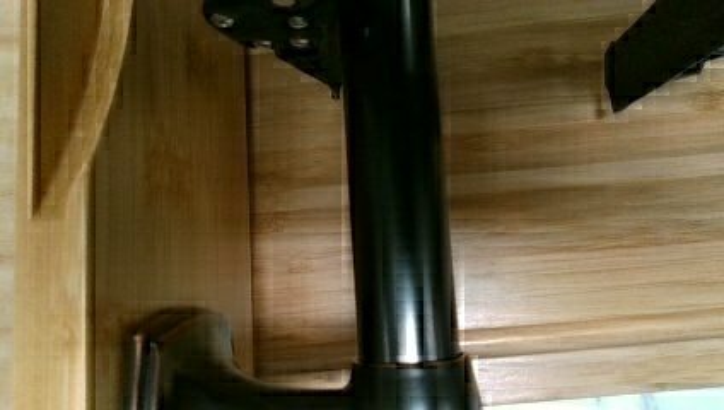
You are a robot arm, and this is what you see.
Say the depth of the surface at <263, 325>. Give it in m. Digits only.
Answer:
0.18
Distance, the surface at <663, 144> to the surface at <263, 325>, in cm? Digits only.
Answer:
15
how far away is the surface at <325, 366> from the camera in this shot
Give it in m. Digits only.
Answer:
0.18
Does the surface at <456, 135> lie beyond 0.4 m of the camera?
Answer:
nope
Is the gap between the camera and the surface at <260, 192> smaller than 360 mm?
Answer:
yep
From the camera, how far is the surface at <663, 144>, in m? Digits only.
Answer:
0.18
